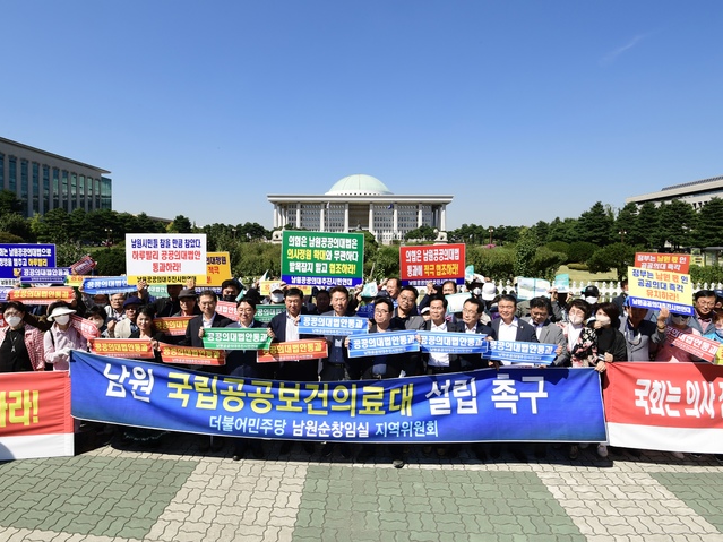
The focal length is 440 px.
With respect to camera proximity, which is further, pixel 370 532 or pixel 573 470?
pixel 573 470

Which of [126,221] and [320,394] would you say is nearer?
[320,394]

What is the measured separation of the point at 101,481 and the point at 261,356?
1888 mm

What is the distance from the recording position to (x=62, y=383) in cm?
473

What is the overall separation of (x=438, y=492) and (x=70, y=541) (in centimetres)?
305

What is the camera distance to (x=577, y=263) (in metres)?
35.8

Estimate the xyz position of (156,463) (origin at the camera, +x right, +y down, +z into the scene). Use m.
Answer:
(-2.15, 2.02, 4.57)

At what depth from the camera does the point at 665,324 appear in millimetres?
5352

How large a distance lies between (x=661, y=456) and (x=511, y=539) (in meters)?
2.57

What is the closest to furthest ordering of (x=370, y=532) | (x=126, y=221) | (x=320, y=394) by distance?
(x=370, y=532)
(x=320, y=394)
(x=126, y=221)

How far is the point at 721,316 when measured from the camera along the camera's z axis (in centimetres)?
512

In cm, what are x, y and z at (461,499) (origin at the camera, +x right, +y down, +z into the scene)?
(90, 207, 401)

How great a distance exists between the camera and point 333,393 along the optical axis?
4.55m

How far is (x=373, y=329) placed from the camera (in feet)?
16.5

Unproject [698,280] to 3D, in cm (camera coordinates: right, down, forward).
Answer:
(1487, 41, 1980)

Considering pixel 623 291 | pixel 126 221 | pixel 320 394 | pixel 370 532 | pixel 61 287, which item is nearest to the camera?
pixel 370 532

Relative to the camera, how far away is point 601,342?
4769 millimetres

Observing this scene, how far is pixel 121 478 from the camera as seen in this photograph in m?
4.27

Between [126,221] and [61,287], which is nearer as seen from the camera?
[61,287]

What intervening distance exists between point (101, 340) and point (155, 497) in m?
1.82

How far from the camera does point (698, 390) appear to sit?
15.5ft

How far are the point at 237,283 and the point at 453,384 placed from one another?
4611 mm

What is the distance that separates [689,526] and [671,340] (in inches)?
79.0
